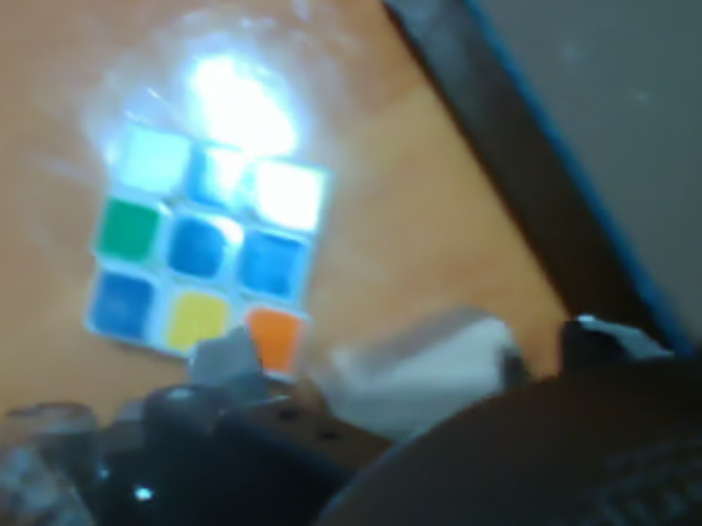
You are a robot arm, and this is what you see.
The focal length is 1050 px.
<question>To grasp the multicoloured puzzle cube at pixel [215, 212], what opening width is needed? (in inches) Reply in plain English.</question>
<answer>The multicoloured puzzle cube at pixel [215, 212] has a width of 2.2 in.</answer>
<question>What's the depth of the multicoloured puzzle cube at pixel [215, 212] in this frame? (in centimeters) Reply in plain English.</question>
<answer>Seen from the camera, the multicoloured puzzle cube at pixel [215, 212] lies at a depth of 26.9 cm.</answer>
